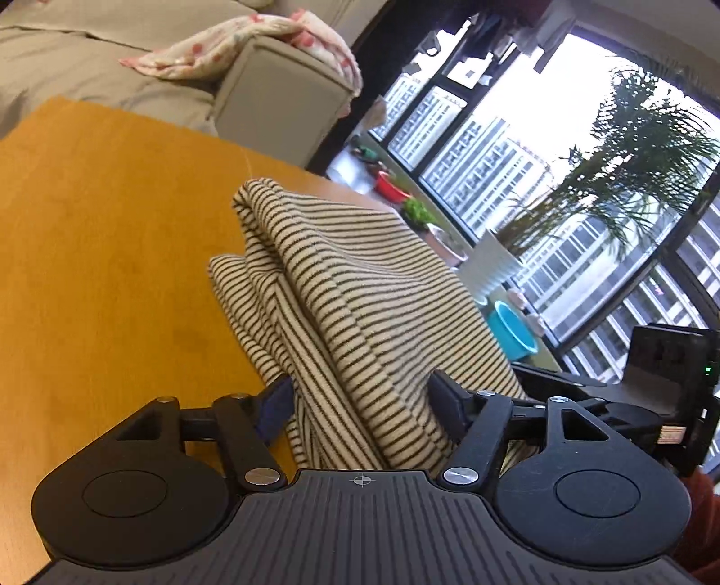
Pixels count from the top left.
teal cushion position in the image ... Not found.
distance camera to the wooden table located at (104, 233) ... 6.4 inches.
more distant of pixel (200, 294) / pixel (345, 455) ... Pixel (200, 294).
